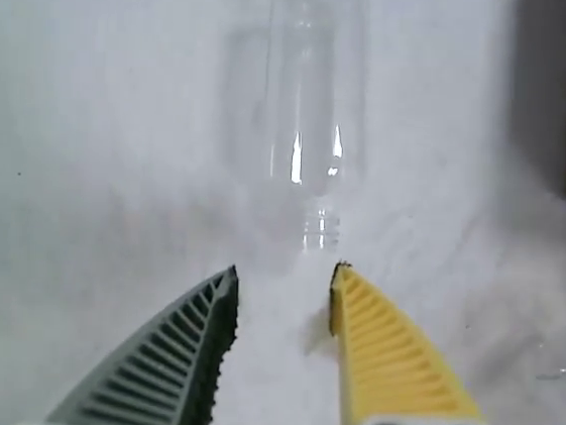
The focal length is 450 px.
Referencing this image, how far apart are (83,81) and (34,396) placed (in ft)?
0.43

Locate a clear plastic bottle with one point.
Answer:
(301, 101)

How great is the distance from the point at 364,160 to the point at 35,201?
0.14m

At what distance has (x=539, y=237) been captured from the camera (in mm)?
201

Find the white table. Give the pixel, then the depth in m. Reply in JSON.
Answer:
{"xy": [68, 122], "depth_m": 0.197}

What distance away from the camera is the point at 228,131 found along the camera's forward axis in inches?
7.97

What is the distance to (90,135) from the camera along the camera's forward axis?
0.20m

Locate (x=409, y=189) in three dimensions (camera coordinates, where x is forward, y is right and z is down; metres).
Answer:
(0.202, 0.055, -0.010)

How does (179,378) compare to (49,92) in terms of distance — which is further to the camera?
(49,92)

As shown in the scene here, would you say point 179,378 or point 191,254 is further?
point 191,254

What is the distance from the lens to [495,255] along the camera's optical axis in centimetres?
19.8

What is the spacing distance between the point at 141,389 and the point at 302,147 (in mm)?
138

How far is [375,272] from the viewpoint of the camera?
19.2 cm

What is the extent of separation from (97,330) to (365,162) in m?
0.13

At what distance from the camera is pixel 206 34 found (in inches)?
8.38

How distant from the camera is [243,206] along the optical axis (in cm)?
19.5

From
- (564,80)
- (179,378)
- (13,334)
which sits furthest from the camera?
(564,80)

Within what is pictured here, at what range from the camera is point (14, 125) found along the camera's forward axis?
0.639 ft

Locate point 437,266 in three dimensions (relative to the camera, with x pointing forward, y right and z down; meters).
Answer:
(0.195, 0.065, 0.023)
